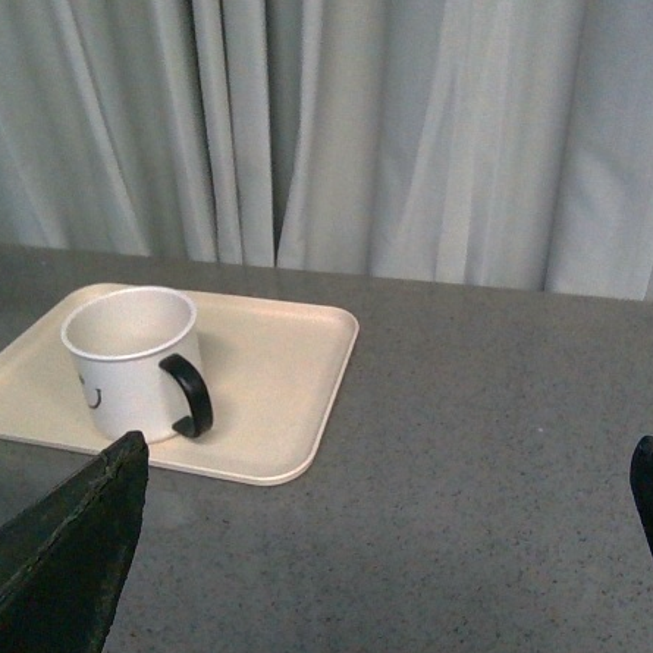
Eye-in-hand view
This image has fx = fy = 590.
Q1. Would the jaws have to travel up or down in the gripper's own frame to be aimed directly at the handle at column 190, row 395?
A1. down

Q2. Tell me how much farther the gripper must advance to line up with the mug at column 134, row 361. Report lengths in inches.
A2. 9.5

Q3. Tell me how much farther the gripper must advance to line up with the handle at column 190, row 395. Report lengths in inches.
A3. 9.4

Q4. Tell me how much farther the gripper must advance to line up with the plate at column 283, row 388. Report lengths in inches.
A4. 12.7

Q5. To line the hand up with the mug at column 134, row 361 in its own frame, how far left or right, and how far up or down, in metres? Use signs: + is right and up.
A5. [-0.145, -0.145]

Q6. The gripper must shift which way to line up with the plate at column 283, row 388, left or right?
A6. left

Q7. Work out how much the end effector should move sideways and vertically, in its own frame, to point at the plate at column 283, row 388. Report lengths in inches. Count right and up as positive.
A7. [-2.3, -8.9]

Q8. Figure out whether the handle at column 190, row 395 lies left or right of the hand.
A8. left

